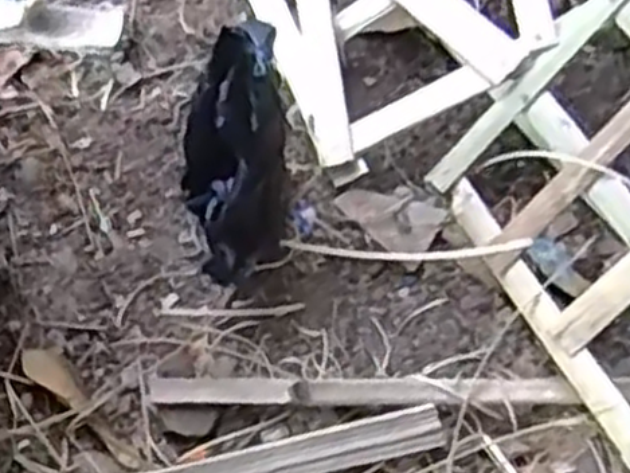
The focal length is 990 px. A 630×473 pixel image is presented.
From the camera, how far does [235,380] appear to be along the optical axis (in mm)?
765

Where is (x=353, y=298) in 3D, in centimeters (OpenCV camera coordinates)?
(3.2, 5.3, 83.6)

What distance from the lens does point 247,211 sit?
73.4cm

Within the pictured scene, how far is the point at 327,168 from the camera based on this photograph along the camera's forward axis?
873 mm

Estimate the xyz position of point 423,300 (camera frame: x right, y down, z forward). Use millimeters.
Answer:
(89, 54, 838)

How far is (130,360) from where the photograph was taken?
781mm

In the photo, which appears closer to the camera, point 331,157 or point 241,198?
point 241,198

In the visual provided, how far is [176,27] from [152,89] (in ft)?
0.227

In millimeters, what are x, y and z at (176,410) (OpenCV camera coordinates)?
(-107, 134, 754)

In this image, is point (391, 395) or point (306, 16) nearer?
point (391, 395)

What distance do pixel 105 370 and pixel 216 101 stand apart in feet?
0.766

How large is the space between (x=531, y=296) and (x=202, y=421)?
0.273m

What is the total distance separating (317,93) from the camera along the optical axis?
0.893 metres

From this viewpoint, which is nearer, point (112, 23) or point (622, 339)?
point (112, 23)

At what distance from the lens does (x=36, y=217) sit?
82.6 cm

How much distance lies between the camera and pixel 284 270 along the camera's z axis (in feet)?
2.749

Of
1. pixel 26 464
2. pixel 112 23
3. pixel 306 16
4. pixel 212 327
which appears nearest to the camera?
pixel 112 23

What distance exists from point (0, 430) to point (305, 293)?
27.2cm

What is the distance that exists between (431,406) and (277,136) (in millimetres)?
245

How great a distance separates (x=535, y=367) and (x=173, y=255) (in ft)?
1.019

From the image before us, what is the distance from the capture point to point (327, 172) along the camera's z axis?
34.36 inches

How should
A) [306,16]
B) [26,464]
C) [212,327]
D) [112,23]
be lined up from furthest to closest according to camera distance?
[306,16], [212,327], [26,464], [112,23]

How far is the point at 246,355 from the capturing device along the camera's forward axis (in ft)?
2.609
